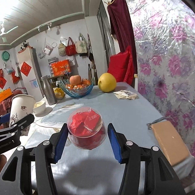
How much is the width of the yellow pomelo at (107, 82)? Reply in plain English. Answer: The estimated width of the yellow pomelo at (107, 82) is 0.127m.
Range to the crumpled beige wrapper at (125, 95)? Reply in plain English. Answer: The distance between the lens and the crumpled beige wrapper at (125, 95) is 0.492m.
